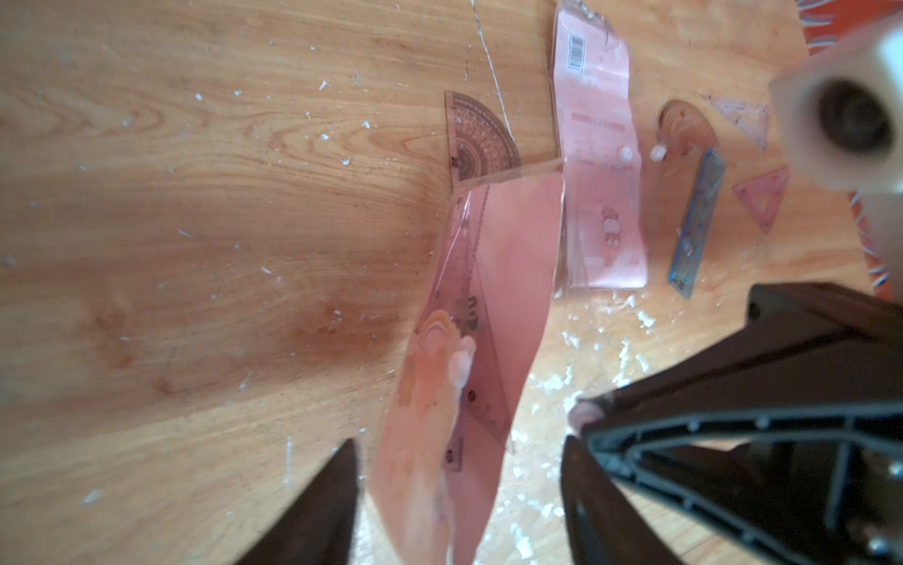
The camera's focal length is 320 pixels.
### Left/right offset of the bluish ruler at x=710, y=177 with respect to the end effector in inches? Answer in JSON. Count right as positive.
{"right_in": 10}

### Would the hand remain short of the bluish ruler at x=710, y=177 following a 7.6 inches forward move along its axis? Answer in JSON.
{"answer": true}

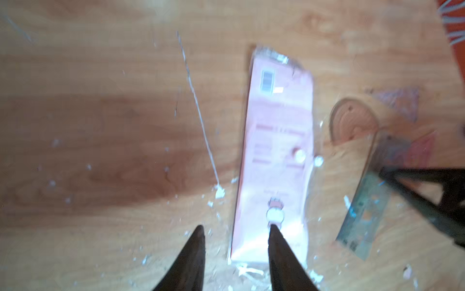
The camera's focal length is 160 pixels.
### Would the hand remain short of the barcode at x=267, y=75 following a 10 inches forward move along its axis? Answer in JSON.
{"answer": false}

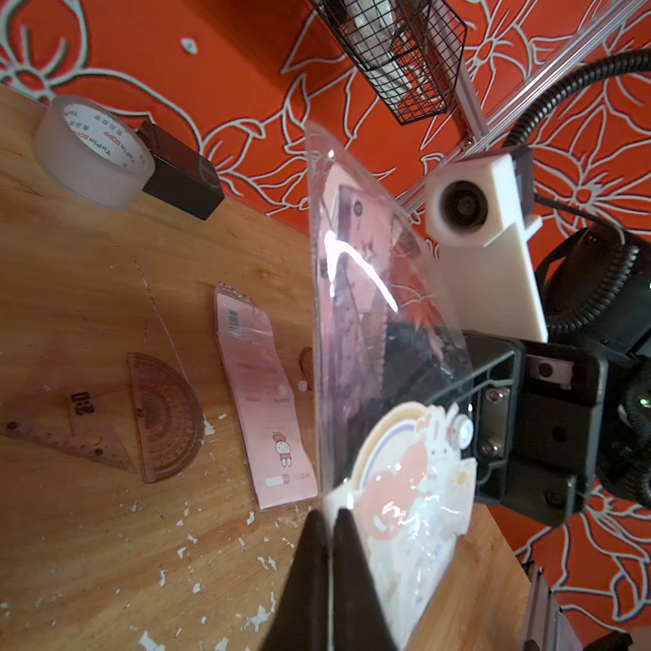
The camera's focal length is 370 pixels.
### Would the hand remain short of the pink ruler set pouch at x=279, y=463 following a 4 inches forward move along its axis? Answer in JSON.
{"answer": true}

